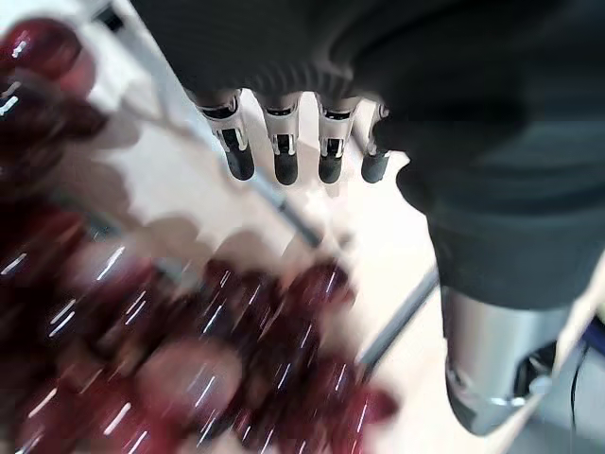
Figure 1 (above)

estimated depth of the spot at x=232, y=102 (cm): 12.1
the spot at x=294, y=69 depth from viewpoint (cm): 6.5
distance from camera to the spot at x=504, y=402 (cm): 7.5
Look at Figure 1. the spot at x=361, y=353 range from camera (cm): 19.0
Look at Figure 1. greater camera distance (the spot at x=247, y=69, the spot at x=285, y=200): spot at x=285, y=200
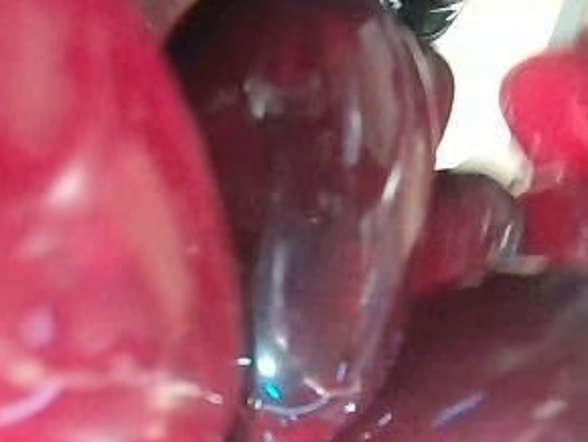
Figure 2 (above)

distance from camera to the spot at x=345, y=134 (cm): 6.8
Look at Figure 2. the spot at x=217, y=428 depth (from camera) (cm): 7.0
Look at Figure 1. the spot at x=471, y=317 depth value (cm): 6.9
